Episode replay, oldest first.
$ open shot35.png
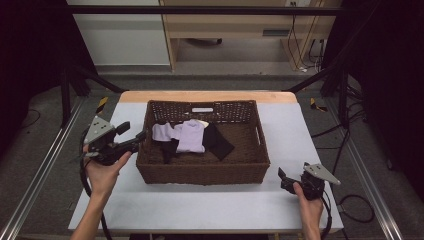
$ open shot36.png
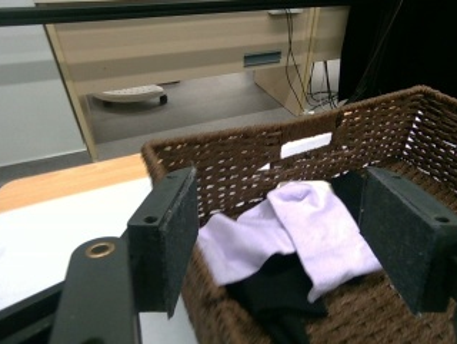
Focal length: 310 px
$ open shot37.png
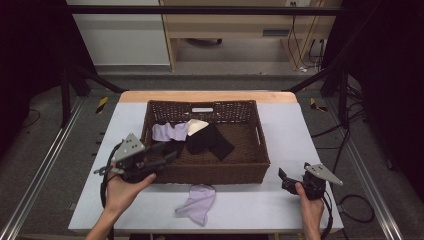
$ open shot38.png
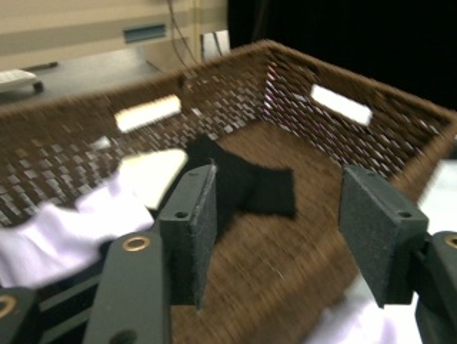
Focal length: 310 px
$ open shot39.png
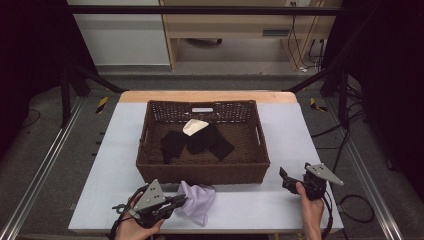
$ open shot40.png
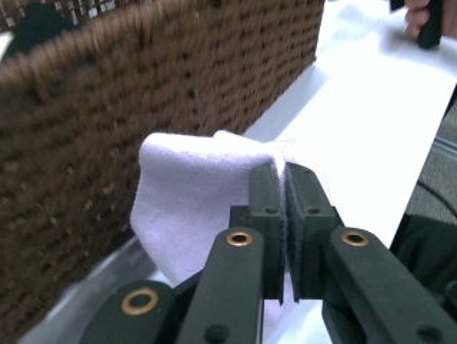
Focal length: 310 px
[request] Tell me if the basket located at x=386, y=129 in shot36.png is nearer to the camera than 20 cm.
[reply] no
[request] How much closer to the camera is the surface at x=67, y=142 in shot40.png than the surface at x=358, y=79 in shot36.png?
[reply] 148.1 cm
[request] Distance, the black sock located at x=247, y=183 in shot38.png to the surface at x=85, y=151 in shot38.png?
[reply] 16.9 cm
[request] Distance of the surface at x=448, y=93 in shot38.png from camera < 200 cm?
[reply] yes
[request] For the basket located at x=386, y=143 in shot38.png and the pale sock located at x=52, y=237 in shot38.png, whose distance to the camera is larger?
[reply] the basket
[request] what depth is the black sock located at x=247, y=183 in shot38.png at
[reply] 32.7 cm
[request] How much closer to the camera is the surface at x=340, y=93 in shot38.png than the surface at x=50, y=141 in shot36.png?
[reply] 107.4 cm
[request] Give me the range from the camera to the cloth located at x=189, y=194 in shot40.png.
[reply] 12.5 cm
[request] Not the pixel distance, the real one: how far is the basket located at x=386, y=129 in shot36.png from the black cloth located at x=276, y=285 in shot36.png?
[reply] 27.3 cm
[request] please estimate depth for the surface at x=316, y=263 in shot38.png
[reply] 16.0 cm
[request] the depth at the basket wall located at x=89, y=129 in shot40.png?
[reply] 13.2 cm
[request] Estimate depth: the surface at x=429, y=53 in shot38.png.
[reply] 106.7 cm
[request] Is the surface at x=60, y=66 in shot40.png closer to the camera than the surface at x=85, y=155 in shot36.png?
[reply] yes
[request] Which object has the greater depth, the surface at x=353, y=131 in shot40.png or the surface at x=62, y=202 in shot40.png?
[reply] the surface at x=353, y=131 in shot40.png
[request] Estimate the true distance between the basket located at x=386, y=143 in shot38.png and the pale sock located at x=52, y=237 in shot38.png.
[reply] 35.0 cm
